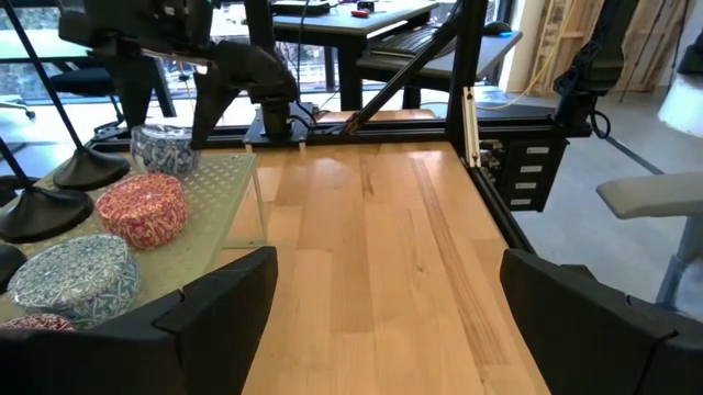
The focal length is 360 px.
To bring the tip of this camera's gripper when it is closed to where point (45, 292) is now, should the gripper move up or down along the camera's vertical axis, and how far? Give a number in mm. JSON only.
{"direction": "down", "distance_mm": 32}

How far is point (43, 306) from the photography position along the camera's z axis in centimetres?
19.1

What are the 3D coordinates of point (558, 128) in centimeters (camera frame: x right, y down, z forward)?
(42.8, -15.1, 74.2)

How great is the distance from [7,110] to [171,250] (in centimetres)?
440.4

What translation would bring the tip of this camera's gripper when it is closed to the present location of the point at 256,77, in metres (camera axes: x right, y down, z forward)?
(-0.096, -0.128, 0.202)

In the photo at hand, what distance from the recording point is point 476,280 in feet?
1.430

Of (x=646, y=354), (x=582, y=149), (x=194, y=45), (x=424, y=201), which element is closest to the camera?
(x=646, y=354)

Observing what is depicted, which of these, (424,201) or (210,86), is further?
(424,201)

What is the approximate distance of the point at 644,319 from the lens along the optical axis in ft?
0.208

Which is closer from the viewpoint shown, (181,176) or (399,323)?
(181,176)

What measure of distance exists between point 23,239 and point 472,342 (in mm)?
418

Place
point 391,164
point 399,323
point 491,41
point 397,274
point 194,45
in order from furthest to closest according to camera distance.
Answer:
point 491,41 > point 391,164 > point 397,274 > point 399,323 > point 194,45

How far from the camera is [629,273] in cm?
157.6

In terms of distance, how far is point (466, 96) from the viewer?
2.228 feet

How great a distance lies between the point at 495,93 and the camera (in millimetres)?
3660

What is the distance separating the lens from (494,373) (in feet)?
1.112

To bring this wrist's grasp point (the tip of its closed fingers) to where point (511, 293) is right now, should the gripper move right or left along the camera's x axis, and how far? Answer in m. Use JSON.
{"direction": "right", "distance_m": 0.034}

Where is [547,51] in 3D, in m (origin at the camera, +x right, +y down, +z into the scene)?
(1.924, -1.497, 3.517)

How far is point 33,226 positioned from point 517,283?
37.0cm

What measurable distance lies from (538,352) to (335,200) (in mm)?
498

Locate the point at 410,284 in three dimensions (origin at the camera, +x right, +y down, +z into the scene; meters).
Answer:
(0.067, 0.102, 0.431)

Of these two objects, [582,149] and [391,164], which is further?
[582,149]

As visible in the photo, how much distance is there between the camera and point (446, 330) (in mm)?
378

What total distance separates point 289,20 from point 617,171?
91.83 inches

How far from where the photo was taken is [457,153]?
28.11 inches

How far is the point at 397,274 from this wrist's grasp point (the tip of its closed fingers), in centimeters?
34.4

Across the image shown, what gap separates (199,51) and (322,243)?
0.918ft
